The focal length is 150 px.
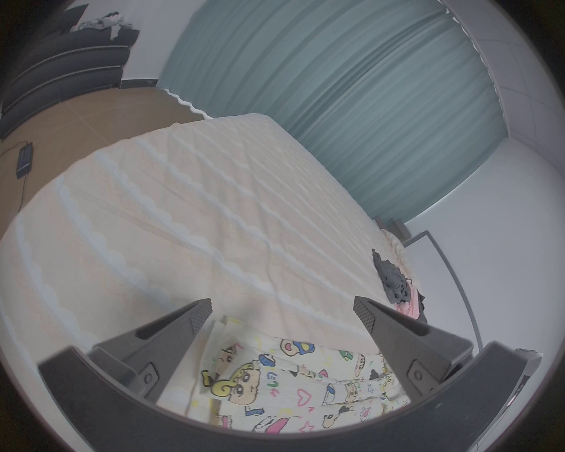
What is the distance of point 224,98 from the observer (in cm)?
110.6

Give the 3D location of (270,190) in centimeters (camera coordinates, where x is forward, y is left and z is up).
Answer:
(36.1, 2.6, 8.6)

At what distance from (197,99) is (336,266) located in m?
1.820

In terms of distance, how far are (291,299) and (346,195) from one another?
39.45 inches

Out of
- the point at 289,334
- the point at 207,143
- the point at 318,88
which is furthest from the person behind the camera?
the point at 318,88

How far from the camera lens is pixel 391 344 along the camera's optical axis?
0.049 m

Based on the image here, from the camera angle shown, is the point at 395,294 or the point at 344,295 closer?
the point at 344,295

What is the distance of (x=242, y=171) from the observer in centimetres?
32.5

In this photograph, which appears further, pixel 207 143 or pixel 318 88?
pixel 318 88

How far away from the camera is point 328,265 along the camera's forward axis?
1.128 ft

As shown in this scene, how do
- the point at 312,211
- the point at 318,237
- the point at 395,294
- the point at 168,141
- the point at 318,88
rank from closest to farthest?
the point at 168,141 < the point at 318,237 < the point at 312,211 < the point at 395,294 < the point at 318,88

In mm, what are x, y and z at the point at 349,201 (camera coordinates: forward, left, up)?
(1017, -481, 175)

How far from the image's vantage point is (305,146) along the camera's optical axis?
4.319ft

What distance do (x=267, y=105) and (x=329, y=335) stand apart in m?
1.552

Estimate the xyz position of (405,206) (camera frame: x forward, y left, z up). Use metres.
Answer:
(1.554, -1.523, 0.239)

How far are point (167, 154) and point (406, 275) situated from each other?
1.554 m

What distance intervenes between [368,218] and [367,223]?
223mm

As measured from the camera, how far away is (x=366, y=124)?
1.084 metres

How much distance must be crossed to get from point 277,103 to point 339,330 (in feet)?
5.029

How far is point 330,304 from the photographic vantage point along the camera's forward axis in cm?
27.2

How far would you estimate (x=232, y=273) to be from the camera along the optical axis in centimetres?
18.3

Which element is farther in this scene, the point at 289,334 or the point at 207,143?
the point at 207,143

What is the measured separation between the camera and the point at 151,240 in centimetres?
13.5
